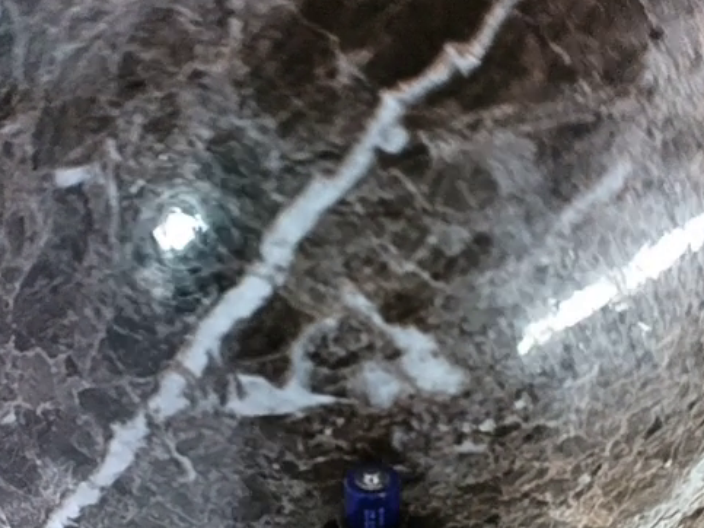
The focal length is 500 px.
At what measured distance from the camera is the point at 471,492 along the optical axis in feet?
0.30

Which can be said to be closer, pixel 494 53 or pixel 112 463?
pixel 494 53

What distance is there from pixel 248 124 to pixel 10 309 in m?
0.07

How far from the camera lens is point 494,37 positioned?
73mm

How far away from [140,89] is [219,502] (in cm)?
8.4

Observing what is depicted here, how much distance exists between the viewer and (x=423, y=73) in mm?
75

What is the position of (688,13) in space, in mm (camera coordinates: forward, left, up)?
(68, -60, 45)

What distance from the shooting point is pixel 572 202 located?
0.255 ft

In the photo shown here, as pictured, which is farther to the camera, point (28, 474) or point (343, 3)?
point (28, 474)

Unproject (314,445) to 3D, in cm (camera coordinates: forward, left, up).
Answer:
(9.2, 0.7, -3.5)

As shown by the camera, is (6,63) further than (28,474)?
No

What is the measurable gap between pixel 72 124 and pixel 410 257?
6.6cm

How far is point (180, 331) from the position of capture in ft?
0.29

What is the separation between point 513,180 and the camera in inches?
3.06

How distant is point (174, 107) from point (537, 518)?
0.354 feet

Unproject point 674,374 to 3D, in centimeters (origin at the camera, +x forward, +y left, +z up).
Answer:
(8.3, -6.4, -2.2)

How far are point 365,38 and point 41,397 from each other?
3.90 inches

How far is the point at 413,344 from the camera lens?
0.09m

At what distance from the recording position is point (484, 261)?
0.266 ft

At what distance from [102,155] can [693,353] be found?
0.12 m

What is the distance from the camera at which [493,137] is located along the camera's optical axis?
0.08m
